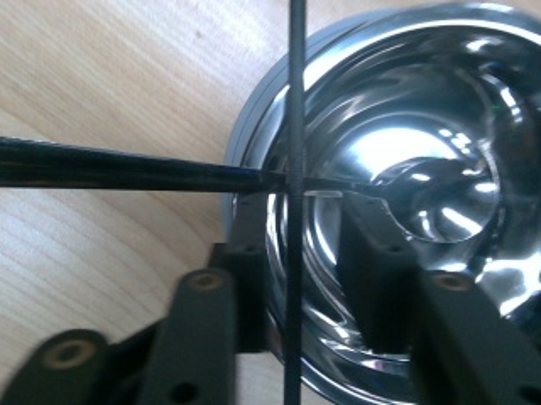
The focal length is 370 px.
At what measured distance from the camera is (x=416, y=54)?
0.120 meters

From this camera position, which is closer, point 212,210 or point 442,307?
point 442,307

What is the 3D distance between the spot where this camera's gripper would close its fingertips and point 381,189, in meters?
0.047

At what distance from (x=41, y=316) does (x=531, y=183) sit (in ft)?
0.709

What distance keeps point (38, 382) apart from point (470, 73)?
146 millimetres

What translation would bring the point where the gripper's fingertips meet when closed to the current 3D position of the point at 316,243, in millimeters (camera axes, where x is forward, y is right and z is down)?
(25, 8, 9)

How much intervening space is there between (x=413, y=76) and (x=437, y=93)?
0.024 m

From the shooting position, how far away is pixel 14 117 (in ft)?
0.511

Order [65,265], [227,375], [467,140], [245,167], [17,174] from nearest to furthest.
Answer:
[227,375]
[17,174]
[245,167]
[467,140]
[65,265]

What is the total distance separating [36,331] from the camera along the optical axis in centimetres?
16.9

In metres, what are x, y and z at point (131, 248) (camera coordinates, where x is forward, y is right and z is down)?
(0.165, -0.063, 0.021)

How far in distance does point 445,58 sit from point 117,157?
10.8 cm

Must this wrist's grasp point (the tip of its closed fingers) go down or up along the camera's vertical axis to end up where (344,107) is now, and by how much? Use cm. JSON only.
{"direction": "up", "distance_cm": 3.9}

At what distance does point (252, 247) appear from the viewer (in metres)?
0.077

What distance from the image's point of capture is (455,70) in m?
0.127

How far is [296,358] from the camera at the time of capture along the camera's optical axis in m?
0.094

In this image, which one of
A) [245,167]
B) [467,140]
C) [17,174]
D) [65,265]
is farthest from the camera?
[65,265]

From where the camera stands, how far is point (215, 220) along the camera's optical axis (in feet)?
0.539

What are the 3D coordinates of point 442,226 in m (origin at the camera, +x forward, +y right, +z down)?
(0.149, 0.070, 0.010)

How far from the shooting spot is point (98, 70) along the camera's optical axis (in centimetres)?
15.4

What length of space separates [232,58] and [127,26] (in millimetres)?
45

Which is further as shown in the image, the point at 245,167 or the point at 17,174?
the point at 245,167

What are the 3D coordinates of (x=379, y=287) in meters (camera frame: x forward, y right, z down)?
(0.076, 0.023, 0.018)

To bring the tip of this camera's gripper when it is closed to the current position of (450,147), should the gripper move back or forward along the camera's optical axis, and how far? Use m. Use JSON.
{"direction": "forward", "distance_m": 0.033}

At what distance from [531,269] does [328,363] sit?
0.090 meters

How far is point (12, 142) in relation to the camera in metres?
0.073

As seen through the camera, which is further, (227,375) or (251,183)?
(251,183)
